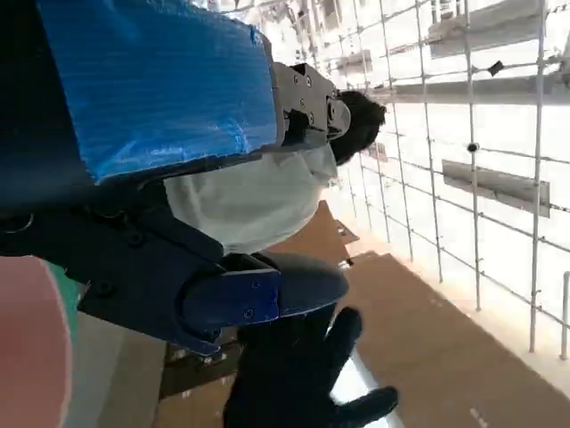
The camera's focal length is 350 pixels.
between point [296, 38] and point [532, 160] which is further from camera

point [296, 38]

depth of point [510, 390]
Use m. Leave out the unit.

2.51

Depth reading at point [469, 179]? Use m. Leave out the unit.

3.41

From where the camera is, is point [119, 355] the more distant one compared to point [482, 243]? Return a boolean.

False

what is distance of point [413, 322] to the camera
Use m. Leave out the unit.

3.22

